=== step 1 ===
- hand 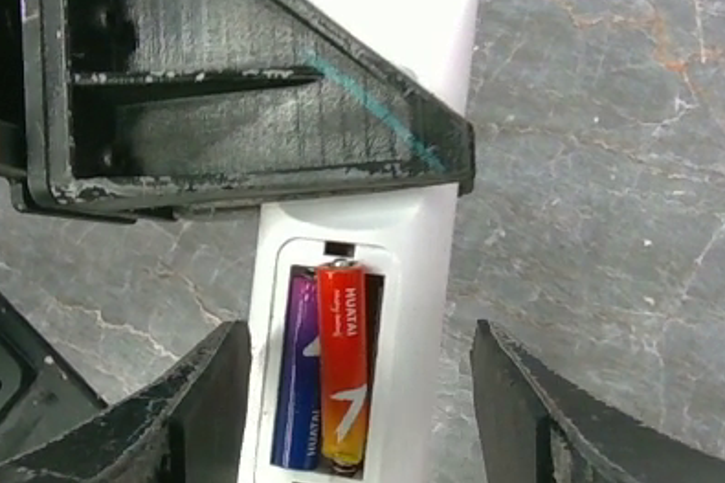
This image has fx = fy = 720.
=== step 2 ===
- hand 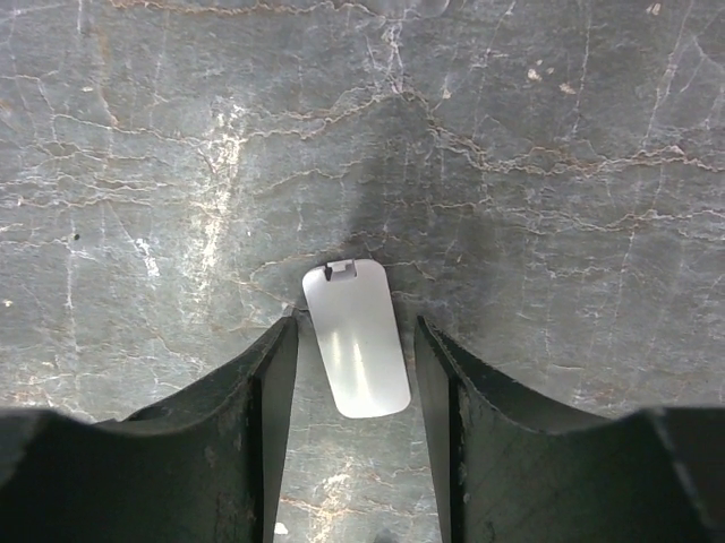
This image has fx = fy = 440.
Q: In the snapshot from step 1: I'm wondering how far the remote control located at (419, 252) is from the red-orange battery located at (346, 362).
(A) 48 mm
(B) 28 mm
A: (B) 28 mm
